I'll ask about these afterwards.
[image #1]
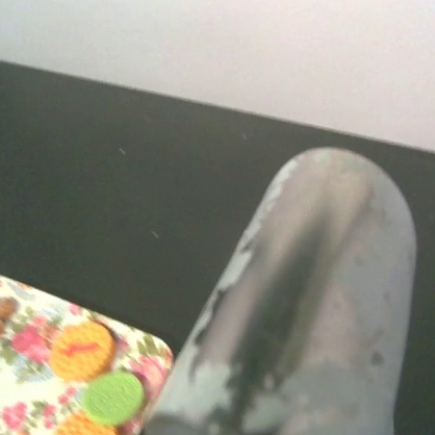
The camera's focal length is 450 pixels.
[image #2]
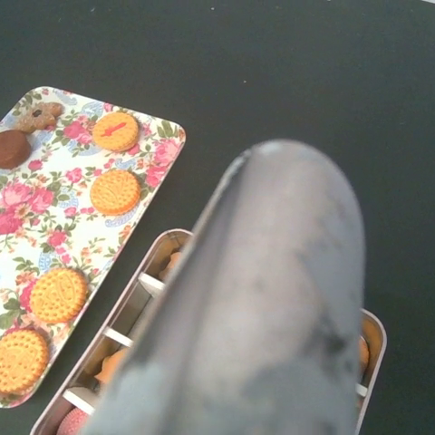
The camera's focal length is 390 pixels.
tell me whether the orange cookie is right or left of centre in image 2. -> left
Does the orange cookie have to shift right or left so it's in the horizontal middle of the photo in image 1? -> right
